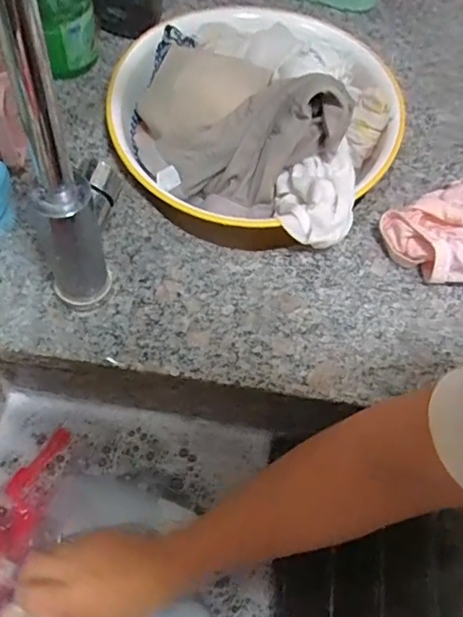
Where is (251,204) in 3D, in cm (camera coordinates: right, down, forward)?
(1.9, -10.1, 53.4)

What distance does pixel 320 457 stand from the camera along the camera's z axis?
344 millimetres

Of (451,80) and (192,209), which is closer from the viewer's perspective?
(192,209)

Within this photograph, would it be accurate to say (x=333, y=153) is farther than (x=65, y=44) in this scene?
No

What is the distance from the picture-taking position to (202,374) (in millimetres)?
433

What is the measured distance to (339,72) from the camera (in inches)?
22.87

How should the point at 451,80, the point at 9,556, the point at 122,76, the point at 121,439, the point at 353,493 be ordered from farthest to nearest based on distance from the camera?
the point at 451,80 > the point at 122,76 > the point at 121,439 > the point at 9,556 > the point at 353,493

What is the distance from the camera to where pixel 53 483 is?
1.526 feet

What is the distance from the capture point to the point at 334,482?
0.345 m

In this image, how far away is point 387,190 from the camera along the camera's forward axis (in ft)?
1.843

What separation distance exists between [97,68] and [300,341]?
16.22 inches

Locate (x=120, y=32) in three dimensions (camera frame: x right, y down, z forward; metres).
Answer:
(-0.133, -0.324, 0.653)

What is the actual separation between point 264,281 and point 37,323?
205mm

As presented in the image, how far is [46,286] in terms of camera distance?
46.4 cm

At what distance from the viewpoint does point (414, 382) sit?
445 millimetres

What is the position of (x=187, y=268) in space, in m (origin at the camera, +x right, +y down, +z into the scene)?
(-0.041, -0.035, 0.489)

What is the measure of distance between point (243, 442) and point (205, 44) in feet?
1.404

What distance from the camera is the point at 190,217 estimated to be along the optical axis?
505 mm

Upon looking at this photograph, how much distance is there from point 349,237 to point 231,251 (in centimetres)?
11.5

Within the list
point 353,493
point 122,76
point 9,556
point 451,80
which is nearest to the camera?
point 353,493

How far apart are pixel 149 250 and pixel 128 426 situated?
17.2 cm

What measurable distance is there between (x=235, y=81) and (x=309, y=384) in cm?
33.3

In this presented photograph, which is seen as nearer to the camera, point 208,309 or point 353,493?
point 353,493
